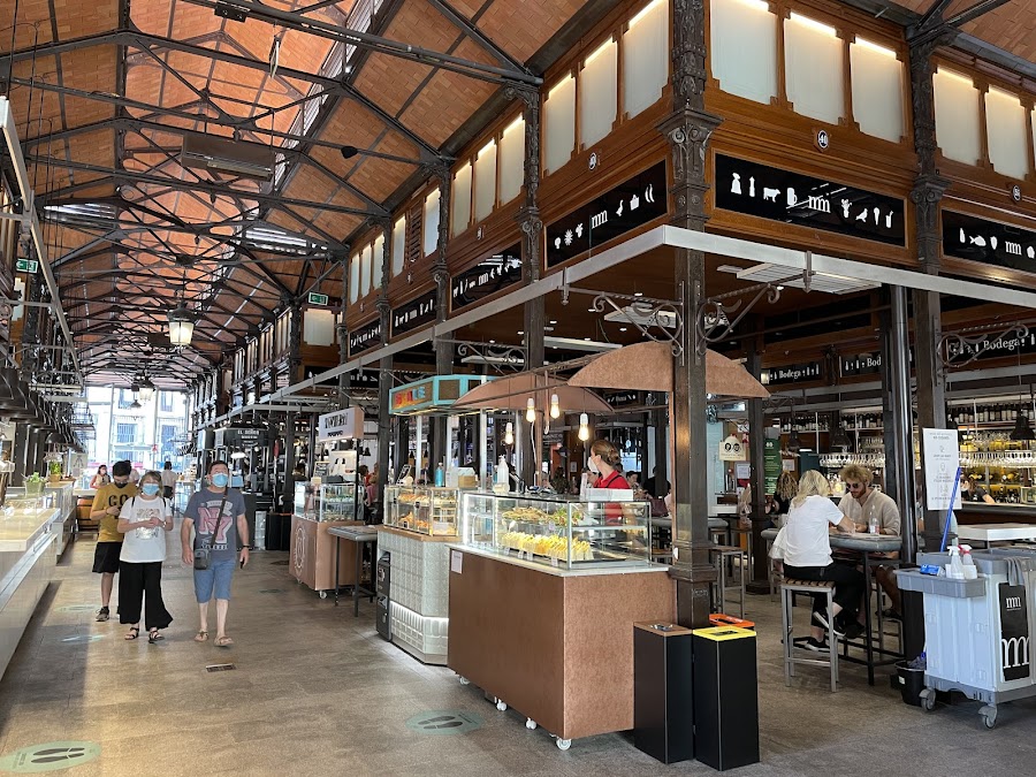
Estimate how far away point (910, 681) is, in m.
5.770
